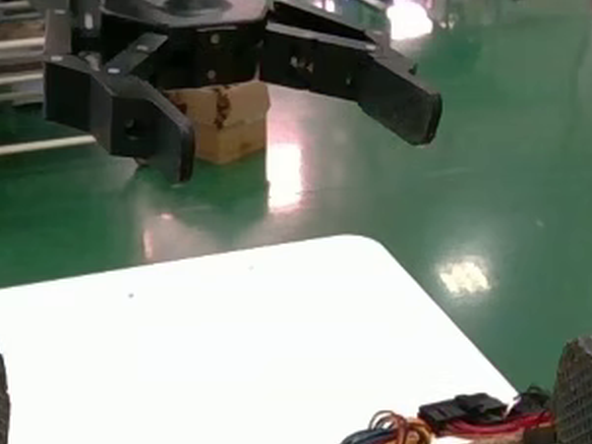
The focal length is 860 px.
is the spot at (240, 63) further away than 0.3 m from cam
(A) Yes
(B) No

A

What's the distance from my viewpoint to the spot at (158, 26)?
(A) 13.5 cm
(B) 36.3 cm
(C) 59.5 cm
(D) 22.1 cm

B

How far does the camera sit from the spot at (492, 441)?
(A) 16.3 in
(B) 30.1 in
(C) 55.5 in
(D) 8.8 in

A

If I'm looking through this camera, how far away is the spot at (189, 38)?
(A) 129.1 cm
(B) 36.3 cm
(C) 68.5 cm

B

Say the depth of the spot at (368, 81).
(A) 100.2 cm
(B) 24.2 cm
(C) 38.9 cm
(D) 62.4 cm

C

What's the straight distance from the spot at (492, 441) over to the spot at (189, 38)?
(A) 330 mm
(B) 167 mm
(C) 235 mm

C

